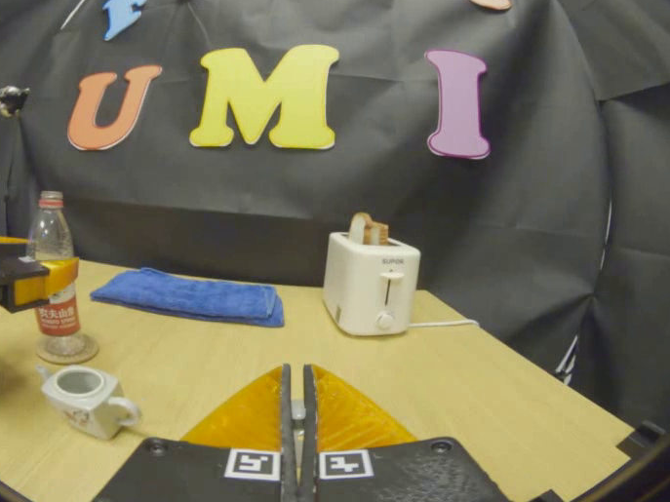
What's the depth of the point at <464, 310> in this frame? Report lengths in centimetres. 77.2cm from the camera.
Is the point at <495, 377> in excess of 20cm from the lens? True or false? true
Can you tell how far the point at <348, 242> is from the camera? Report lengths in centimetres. 57.6cm from the camera.
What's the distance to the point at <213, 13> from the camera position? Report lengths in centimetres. 66.8cm or so.
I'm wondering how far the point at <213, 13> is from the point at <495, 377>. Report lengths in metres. 1.209m or so.
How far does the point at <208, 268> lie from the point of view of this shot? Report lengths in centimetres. Depth: 79.5cm.
